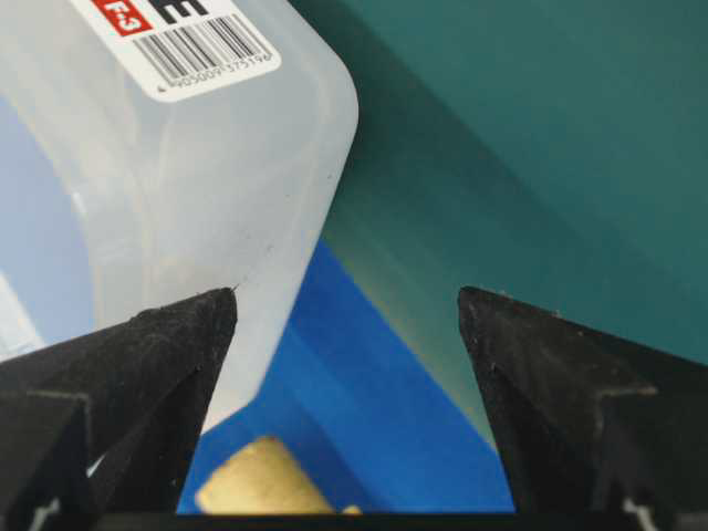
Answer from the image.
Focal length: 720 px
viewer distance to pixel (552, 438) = 12.1cm
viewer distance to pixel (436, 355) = 38.0cm
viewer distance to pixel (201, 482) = 34.2cm
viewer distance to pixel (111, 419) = 10.4cm
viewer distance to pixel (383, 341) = 39.1cm
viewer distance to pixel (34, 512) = 8.3cm
